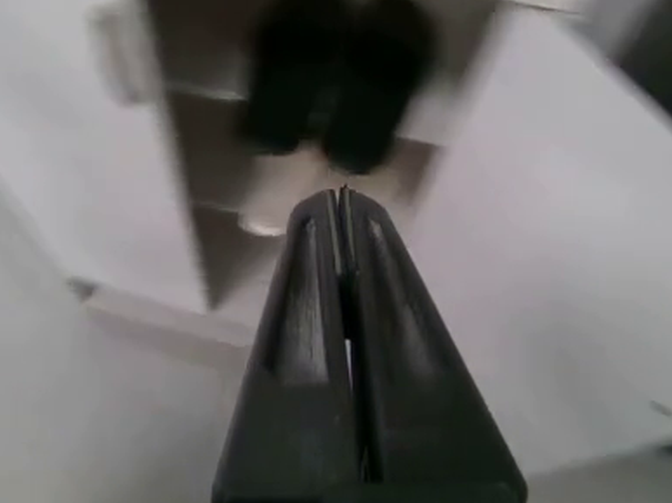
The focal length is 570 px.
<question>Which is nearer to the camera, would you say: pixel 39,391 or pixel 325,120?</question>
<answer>Pixel 325,120</answer>
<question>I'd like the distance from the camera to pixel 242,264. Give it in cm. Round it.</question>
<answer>98 cm</answer>
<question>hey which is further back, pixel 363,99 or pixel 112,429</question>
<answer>Pixel 112,429</answer>
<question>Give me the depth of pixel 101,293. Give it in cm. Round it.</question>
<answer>105 cm</answer>
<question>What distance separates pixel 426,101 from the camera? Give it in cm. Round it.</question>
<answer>57 cm</answer>
